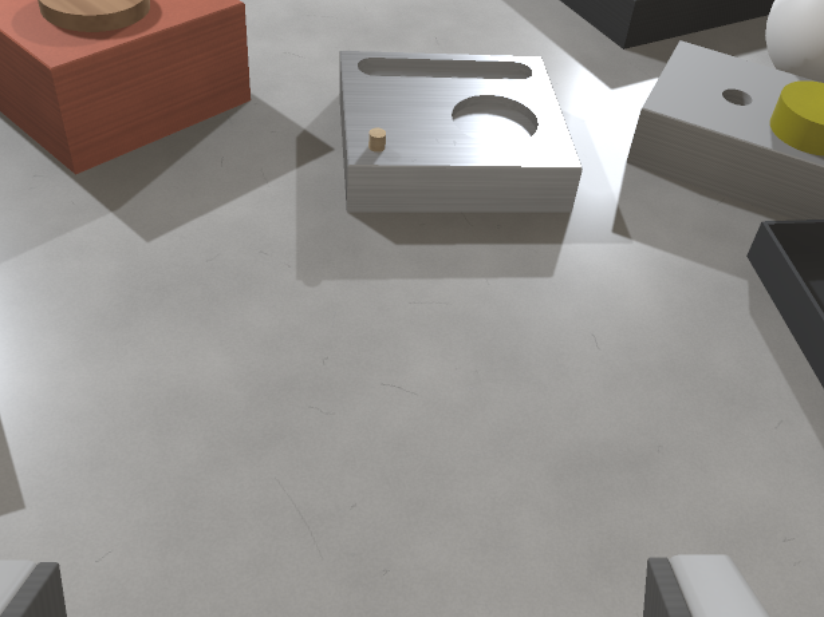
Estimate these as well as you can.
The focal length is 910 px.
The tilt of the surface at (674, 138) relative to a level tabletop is 90°.
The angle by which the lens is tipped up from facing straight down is 45°.
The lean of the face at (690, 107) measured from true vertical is 90°.
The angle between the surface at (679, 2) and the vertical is 0°.
